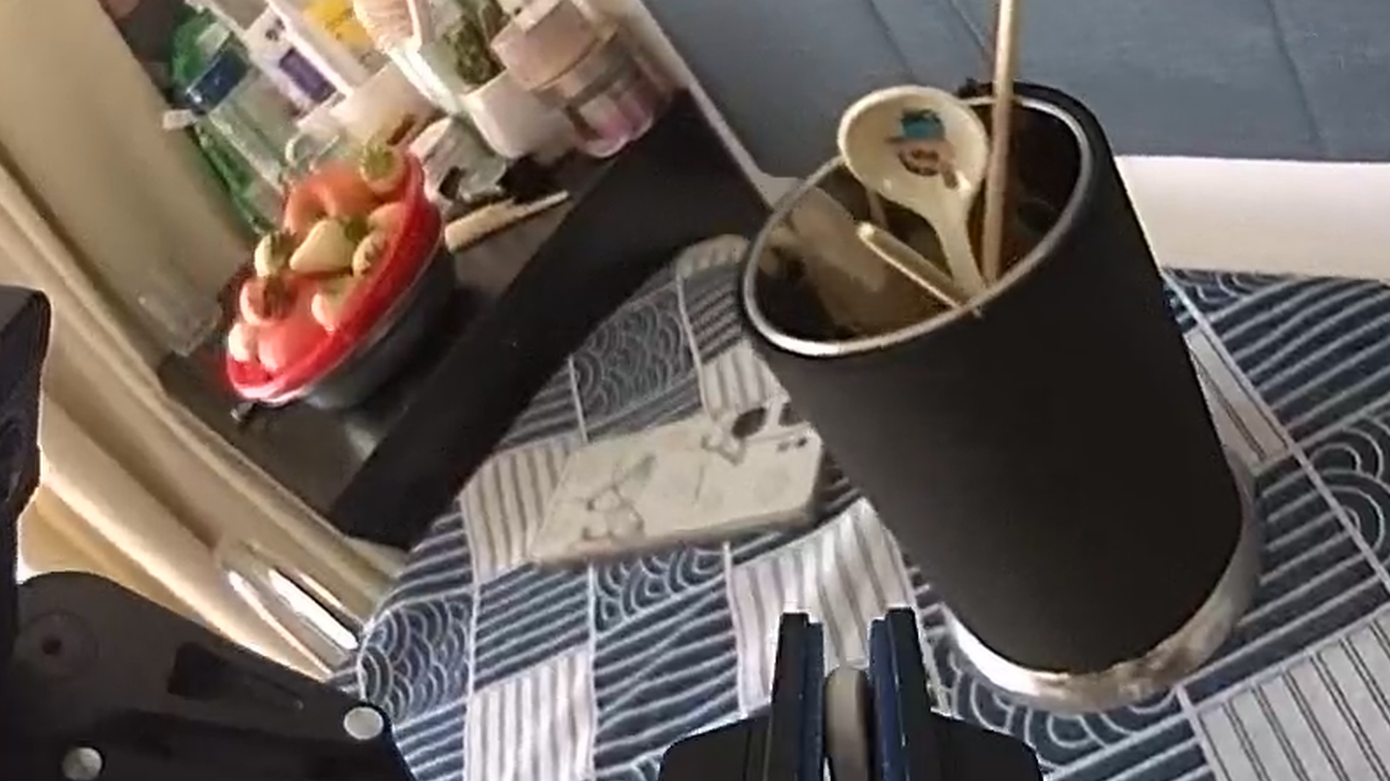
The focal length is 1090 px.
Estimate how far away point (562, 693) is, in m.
0.45
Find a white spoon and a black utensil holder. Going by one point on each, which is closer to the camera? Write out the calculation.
White spoon: at (917, 146), depth ≈ 30.9 cm
Black utensil holder: at (1035, 449), depth ≈ 26.1 cm
Comparison: 26.1 < 30.9
Answer: black utensil holder
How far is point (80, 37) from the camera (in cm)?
89.1
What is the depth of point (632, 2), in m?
0.63
